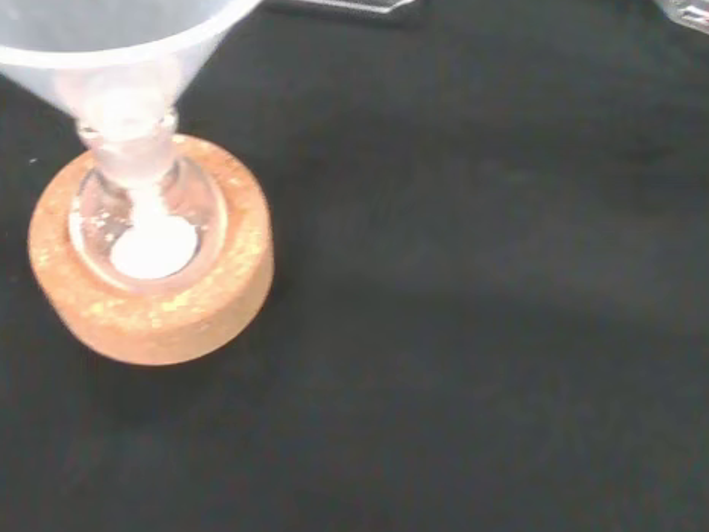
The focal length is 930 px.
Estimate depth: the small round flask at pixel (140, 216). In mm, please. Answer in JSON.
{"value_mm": 303}
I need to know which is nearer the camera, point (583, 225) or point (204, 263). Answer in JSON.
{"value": "point (204, 263)"}
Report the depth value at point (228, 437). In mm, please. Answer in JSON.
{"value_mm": 319}
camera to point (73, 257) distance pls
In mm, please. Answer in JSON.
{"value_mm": 312}
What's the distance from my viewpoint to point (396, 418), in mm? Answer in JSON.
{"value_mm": 324}
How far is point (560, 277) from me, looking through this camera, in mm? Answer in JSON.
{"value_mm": 352}
